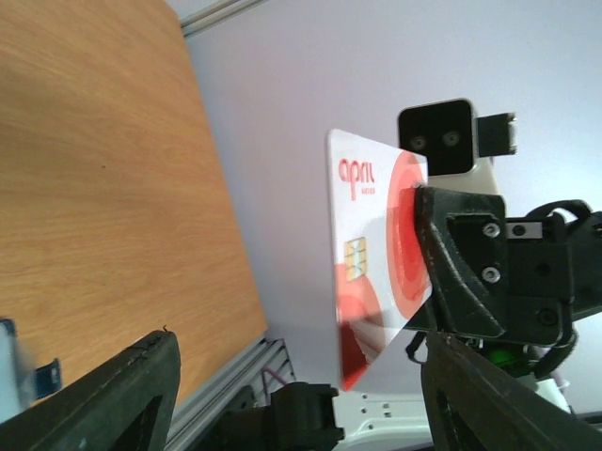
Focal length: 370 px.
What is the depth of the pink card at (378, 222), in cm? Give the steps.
Physical span ≈ 5.2 cm
Opposite edges: (376, 141), (383, 350)
Span in the image = sqrt((383 - 376)^2 + (350 - 141)^2) = 209 px
Distance from the camera = focal length * physical span / span in the image = 370 * 5.2 / 209 = 9.2 cm
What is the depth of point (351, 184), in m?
0.079
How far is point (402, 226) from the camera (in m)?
0.110
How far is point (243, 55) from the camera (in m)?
0.807
